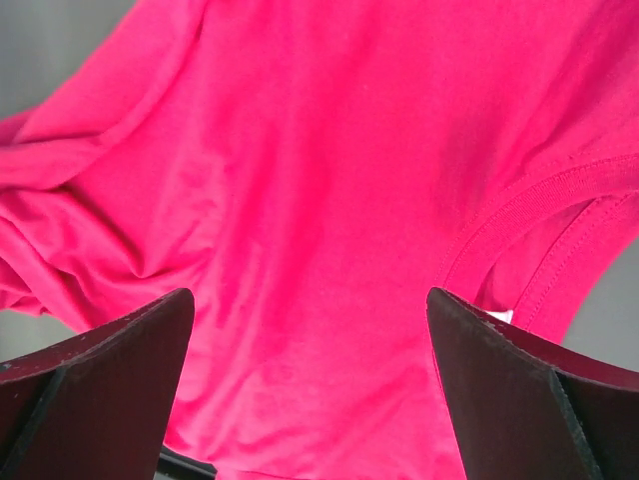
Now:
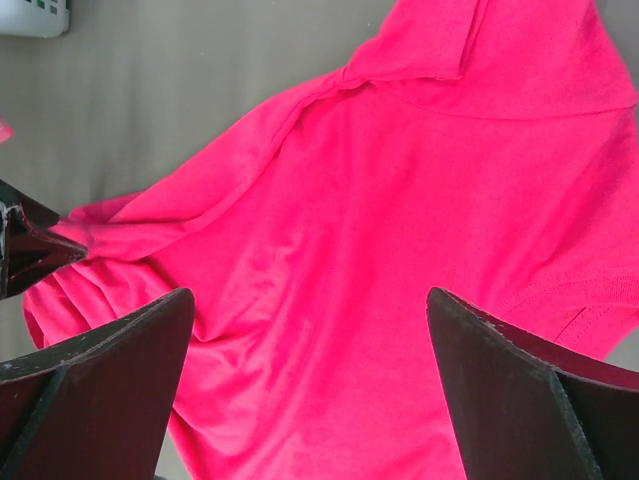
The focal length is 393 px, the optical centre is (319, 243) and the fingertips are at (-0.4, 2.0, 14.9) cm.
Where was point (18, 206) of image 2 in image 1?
out of view
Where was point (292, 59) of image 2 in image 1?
out of view
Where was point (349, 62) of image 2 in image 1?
out of view
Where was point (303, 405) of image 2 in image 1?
[258, 341]
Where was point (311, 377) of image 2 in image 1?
[264, 309]
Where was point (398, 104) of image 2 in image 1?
out of view
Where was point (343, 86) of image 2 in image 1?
out of view
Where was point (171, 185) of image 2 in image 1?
[78, 88]
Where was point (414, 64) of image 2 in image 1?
out of view
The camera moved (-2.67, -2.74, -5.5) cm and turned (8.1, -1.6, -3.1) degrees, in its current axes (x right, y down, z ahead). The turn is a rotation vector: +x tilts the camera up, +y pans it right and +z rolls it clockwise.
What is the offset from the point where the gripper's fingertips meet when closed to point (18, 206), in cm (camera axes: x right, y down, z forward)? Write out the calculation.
Same point in image 1: out of view, so can't triangulate
Estimated depth ≈ 26.6 cm
Right of the camera ≈ -20.7 cm
Down from the camera ≈ -2.5 cm
From the fingertips = (right, down, depth) - fingertips = (-20.7, -2.5, 26.6) - (-0.4, 2.0, 14.9) = (-20.3, -4.5, 11.7) cm
Between the fingers? no
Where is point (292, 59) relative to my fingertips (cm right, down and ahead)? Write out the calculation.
Same point in image 1: out of view, so can't triangulate
Estimated depth ≈ 29.9 cm
Right of the camera = (x - centre x) × depth / focal length = (292 - 319) × 29.9 / 393 = -2.1 cm
Down from the camera = (y - centre y) × depth / focal length = (59 - 243) × 29.9 / 393 = -14.0 cm
From the fingertips = (right, down, depth) - fingertips = (-2.1, -14.0, 29.9) - (-0.4, 2.0, 14.9) = (-1.7, -16.0, 15.0) cm
Between the fingers? no
